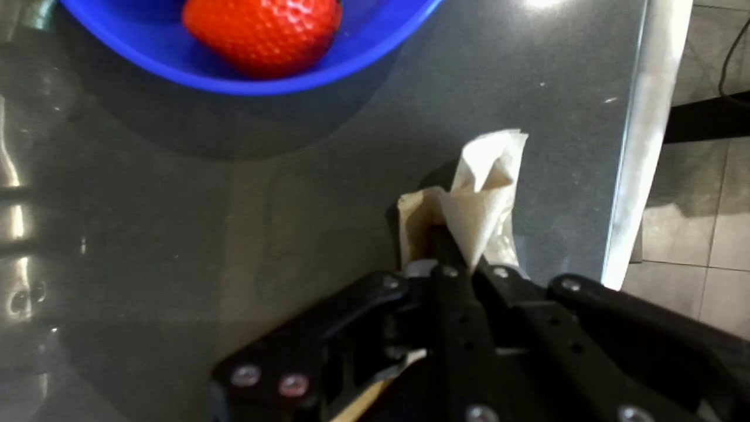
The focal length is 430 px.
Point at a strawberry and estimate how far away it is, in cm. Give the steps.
Location: (263, 35)
Edges: (197, 40), (333, 40)
Size in pixels = 333 - 197 = 136 px
True size ~ 4.1 cm
Distance from the camera = focal length * true size / size in pixels = 430 * 4.1 / 136 = 13.0 cm
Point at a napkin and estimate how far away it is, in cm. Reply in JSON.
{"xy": [483, 200], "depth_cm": 13.6}
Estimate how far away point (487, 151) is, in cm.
14.8
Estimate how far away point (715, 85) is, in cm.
102.5
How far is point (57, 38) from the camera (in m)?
0.17
